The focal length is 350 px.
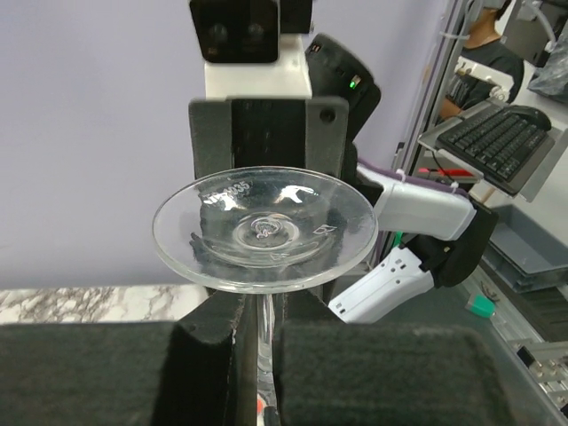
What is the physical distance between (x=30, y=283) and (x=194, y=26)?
77.3 cm

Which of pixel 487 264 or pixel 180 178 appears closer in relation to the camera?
pixel 180 178

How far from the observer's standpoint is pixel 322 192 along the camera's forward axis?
0.126 meters

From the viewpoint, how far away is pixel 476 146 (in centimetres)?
57.2

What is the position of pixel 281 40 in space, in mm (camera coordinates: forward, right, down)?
(188, -3, -96)

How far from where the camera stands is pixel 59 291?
681 millimetres

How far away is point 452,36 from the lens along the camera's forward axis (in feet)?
1.748

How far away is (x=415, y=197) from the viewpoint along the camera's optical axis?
14.64 inches

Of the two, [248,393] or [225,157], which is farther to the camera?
[225,157]

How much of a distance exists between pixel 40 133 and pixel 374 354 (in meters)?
0.669

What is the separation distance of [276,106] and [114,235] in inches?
24.35

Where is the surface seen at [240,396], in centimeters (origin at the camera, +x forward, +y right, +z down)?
(6.7, -0.9, 3.4)

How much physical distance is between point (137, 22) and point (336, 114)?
0.443 metres

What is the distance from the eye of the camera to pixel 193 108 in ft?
0.548

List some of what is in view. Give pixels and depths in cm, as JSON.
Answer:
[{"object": "keyboard", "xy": [497, 138], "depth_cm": 62.1}]

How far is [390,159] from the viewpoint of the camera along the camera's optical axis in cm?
69.5

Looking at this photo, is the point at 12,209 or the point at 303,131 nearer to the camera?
the point at 303,131

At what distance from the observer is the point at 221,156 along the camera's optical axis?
171 millimetres
